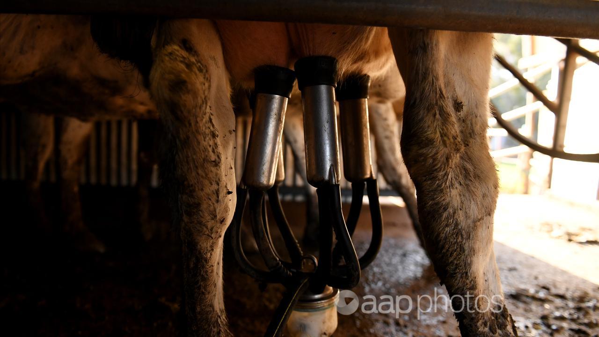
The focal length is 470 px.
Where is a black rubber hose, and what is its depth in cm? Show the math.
Pixel: (324, 243)
Opposite edges: (319, 292), (325, 188)
Apparent size = sqrt((325 - 319)^2 + (292 - 188)^2) = 104 px
Real size: about 14.0 cm
Distance from the camera = focal length * real size / apparent size = 470 * 14.0 / 104 = 63.3 cm
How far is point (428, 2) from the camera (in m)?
0.49
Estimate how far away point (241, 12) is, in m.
0.49
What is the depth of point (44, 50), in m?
0.90
